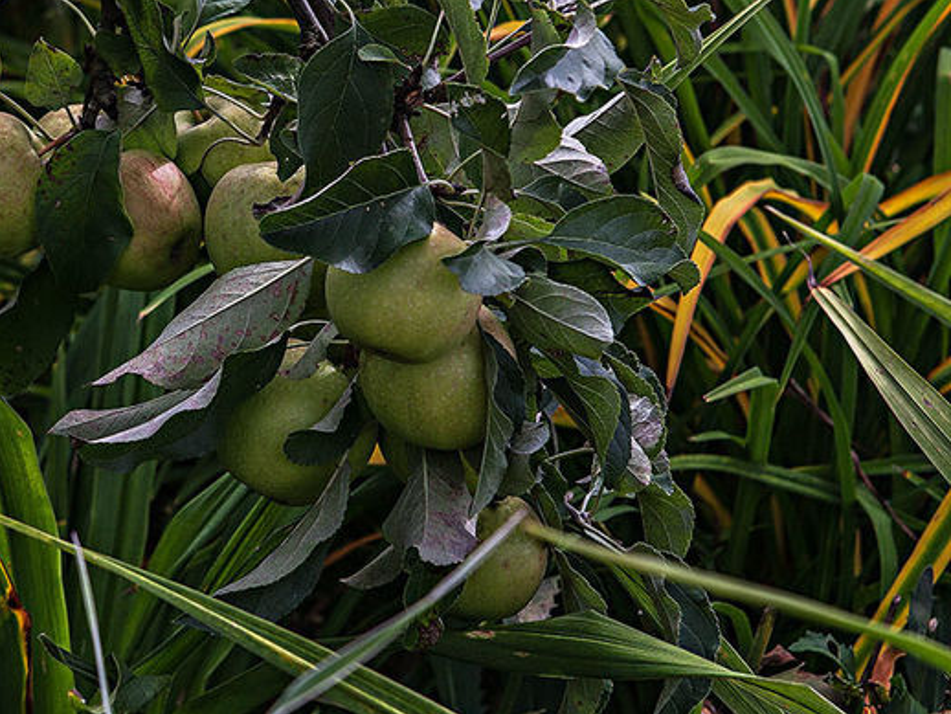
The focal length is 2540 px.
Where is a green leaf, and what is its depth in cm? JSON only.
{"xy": [223, 323], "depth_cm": 102.7}
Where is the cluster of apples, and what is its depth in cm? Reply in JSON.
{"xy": [223, 217], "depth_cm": 107.6}
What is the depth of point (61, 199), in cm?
106.1
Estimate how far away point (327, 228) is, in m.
0.977
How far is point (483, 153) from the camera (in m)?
1.026
